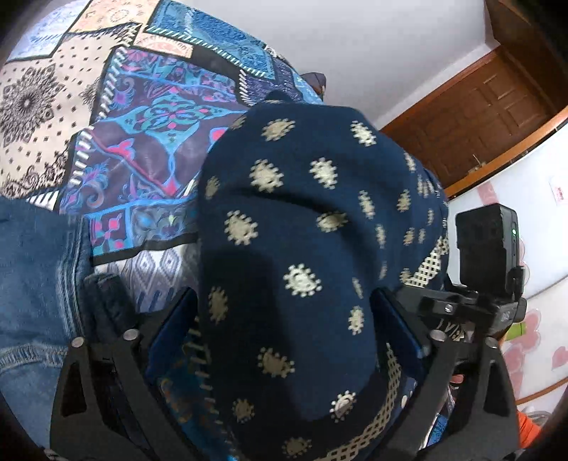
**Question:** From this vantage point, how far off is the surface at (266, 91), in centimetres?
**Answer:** Approximately 29.2 centimetres.

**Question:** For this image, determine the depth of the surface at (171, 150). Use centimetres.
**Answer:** Approximately 14.0 centimetres.

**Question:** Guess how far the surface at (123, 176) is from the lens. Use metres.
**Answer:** Approximately 0.119 metres.

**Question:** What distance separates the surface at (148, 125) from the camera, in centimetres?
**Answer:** Approximately 14.4 centimetres.

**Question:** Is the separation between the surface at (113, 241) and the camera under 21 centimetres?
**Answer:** Yes.

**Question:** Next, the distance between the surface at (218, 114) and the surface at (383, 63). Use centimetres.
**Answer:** Approximately 159.4 centimetres.

